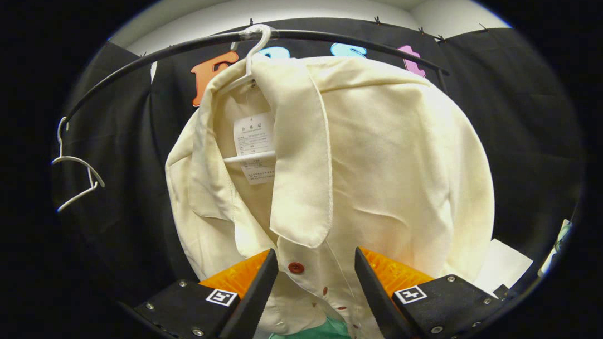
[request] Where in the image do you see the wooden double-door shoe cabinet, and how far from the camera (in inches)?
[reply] I can't tell, because I don't see any wooden double-door shoe cabinet.
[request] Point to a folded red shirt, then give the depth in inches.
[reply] I'd need a view that shows the folded red shirt, and this one doesn't.
